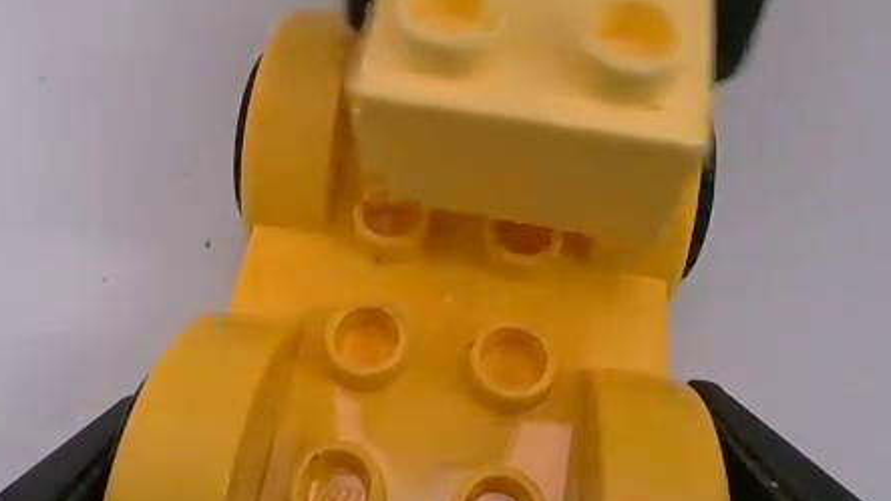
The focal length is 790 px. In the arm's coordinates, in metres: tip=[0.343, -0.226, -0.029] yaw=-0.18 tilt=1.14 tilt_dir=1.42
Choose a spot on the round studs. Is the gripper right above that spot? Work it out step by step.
Round studs: pixel (389, 218)
Going straight down, the gripper lands at: (413, 433)
Offset right in the image ~ -0.002 m
Offset up in the image ~ 0.021 m
Image right, in the arm's axes = (cos(yaw), sin(yaw)) = (cos(-0.18), sin(-0.18)) = (0.984, -0.179)
Image up, in the arm's axes = (-sin(yaw), cos(yaw)) = (0.179, 0.984)
Move = offset right * image right + offset up * image up = -0.002 * (0.984, -0.179) + 0.021 * (0.179, 0.984) = (0.002, 0.021) m
Target = tip + move = (0.343, -0.226) + (0.002, 0.021) = (0.345, -0.205) m
Distance to move = sqrt(0.002**2 + 0.021**2) = 0.021 m
Lined up (within 0.02 m)? 0.021 >= 0.02, so no
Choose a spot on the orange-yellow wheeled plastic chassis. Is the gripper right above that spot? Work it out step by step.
Orange-yellow wheeled plastic chassis: pixel (443, 292)
Going straight down, the gripper lands at: (413, 433)
Offset right in the image ~ 0.004 m
Offset up in the image ~ 0.012 m
Image right, in the arm's axes = (cos(yaw), sin(yaw)) = (cos(-0.18), sin(-0.18)) = (0.984, -0.179)
Image up, in the arm's axes = (-sin(yaw), cos(yaw)) = (0.179, 0.984)
Move = offset right * image right + offset up * image up = 0.004 * (0.984, -0.179) + 0.012 * (0.179, 0.984) = (0.006, 0.011) m
Target = tip + move = (0.343, -0.226) + (0.006, 0.011) = (0.349, -0.215) m
Distance to move = sqrt(0.006**2 + 0.011**2) = 0.013 m
Lined up (within 0.02 m)? 0.013 < 0.02, so yes
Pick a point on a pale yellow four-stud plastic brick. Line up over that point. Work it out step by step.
Pale yellow four-stud plastic brick: pixel (533, 131)
Going straight down, the gripper lands at: (413, 433)
Offset right in the image ~ 0.014 m
Offset up in the image ~ 0.014 m
Image right, in the arm's axes = (cos(yaw), sin(yaw)) = (cos(-0.18), sin(-0.18)) = (0.984, -0.179)
Image up, in the arm's axes = (-sin(yaw), cos(yaw)) = (0.179, 0.984)
Move = offset right * image right + offset up * image up = 0.014 * (0.984, -0.179) + 0.014 * (0.179, 0.984) = (0.016, 0.011) m
Target = tip + move = (0.343, -0.226) + (0.016, 0.011) = (0.359, -0.215) m
Distance to move = sqrt(0.016**2 + 0.011**2) = 0.019 m
Lined up already (within 0.02 m)? 0.019 < 0.02, so yes
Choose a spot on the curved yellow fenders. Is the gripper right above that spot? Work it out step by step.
Curved yellow fenders: pixel (286, 131)
Going straight down, the gripper lands at: (413, 433)
Offset right in the image ~ -0.014 m
Offset up in the image ~ 0.029 m
Image right, in the arm's axes = (cos(yaw), sin(yaw)) = (cos(-0.18), sin(-0.18)) = (0.984, -0.179)
Image up, in the arm's axes = (-sin(yaw), cos(yaw)) = (0.179, 0.984)
Move = offset right * image right + offset up * image up = -0.014 * (0.984, -0.179) + 0.029 * (0.179, 0.984) = (-0.009, 0.031) m
Target = tip + move = (0.343, -0.226) + (-0.009, 0.031) = (0.334, -0.195) m
Distance to move = sqrt((-0.009)**2 + 0.031**2) = 0.032 m
Lined up (within 0.02 m)? 0.032 >= 0.02, so no
